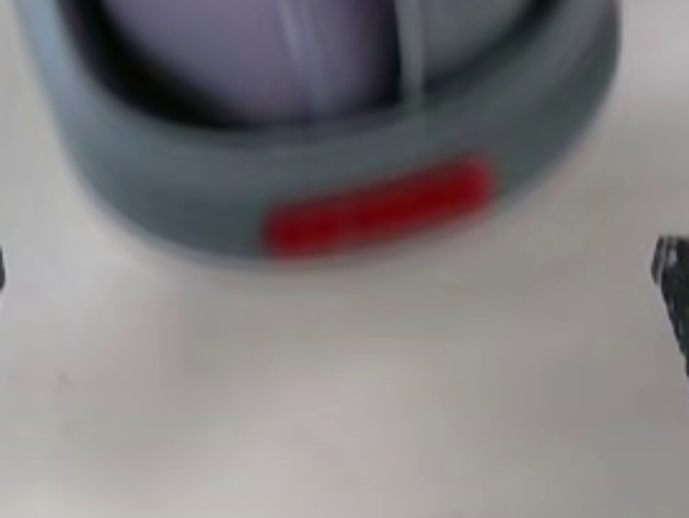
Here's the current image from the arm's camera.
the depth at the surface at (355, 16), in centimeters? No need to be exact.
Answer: 8 centimeters.
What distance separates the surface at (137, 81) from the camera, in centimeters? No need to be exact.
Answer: 9 centimeters.
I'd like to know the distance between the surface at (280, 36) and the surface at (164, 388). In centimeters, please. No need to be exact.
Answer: 6 centimeters.
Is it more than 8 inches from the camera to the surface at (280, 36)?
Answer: No.
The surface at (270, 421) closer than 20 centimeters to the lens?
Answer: Yes.
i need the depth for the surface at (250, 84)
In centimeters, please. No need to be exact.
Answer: 9 centimeters.
